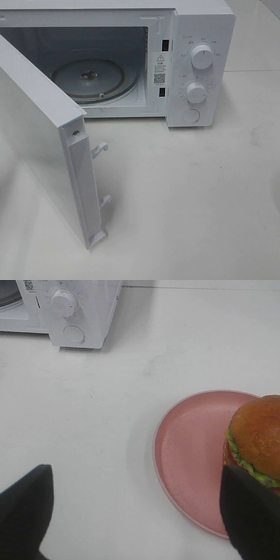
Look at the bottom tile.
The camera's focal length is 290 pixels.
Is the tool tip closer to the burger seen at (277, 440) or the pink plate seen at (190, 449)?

The burger

